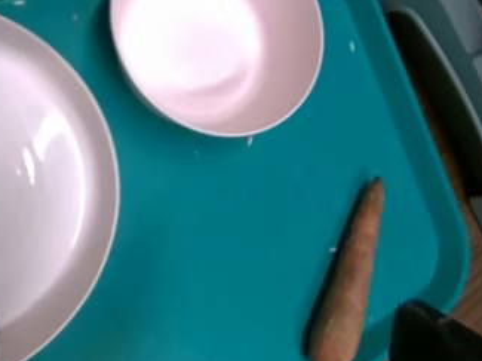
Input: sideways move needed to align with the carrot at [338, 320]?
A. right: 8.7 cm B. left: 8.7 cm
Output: A
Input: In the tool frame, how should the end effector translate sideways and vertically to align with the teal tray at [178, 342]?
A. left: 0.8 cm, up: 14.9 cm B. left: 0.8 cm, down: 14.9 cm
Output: B
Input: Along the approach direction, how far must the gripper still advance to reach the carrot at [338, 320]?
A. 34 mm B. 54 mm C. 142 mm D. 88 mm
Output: C
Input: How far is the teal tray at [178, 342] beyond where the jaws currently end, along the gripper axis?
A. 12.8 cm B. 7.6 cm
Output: A
